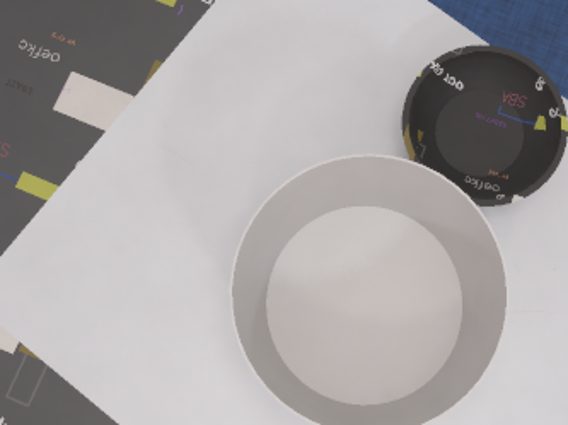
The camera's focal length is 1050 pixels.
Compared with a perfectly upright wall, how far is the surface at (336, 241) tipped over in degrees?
90
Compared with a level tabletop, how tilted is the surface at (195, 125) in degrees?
0
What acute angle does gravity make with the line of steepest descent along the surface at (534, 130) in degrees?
49
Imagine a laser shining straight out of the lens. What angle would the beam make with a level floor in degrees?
81
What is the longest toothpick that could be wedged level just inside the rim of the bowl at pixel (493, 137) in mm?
100
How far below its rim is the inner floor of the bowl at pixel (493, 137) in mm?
26
